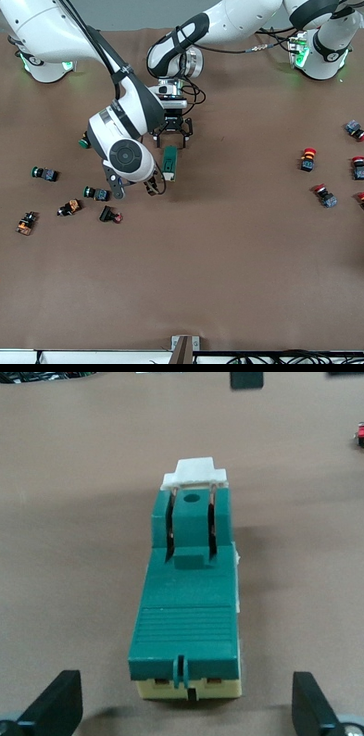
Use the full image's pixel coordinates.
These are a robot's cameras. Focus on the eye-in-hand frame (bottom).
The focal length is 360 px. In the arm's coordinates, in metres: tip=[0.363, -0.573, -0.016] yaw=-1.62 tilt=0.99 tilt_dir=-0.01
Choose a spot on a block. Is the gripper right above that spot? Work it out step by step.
Block: at (188, 608)
Going straight down, the gripper lands at: (187, 692)
Offset right in the image ≈ 0.004 m
Offset up in the image ≈ 0.016 m
Image right, in the arm's axes = (cos(yaw), sin(yaw)) = (cos(-1.62), sin(-1.62)) = (-0.049, -0.999)
Image up, in the arm's axes = (-sin(yaw), cos(yaw)) = (0.999, -0.049)
Move = offset right * image right + offset up * image up = 0.004 * (-0.049, -0.999) + 0.016 * (0.999, -0.049) = (0.016, -0.005) m
Target = tip + move = (0.363, -0.573) + (0.016, -0.005) = (0.379, -0.578) m
Distance to move = sqrt(0.016^2 + (-0.005)^2) = 0.017 m
Lined up (within 0.02 m)? 0.017 < 0.02, so yes
